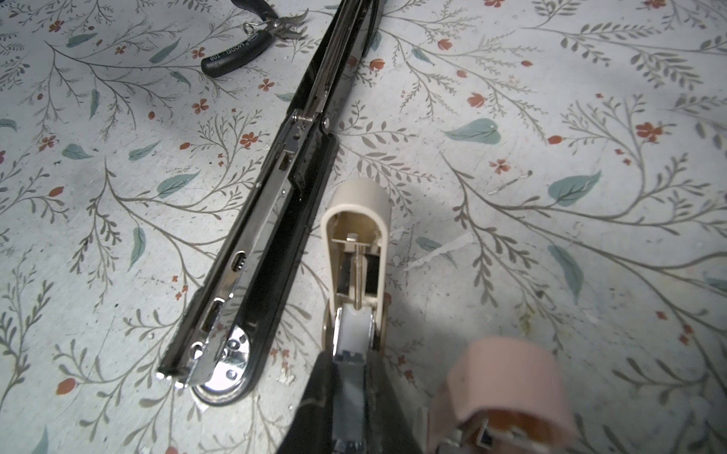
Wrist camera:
the surface at column 467, row 97 camera depth: 17.4 cm
the grey staple strip at column 348, row 387 depth value: 7.5 cm
estimated depth of the surface at column 267, row 236: 12.6 cm
the surface at column 512, row 181 range from camera: 14.9 cm
the surface at column 230, row 197 depth estimate: 16.9 cm
the grey staple strip at column 348, row 387–the surface at column 230, row 197 distance: 13.7 cm
the surface at column 88, row 32–the surface at column 512, row 181 distance: 41.5 cm
the surface at column 325, row 189 depth: 16.1 cm
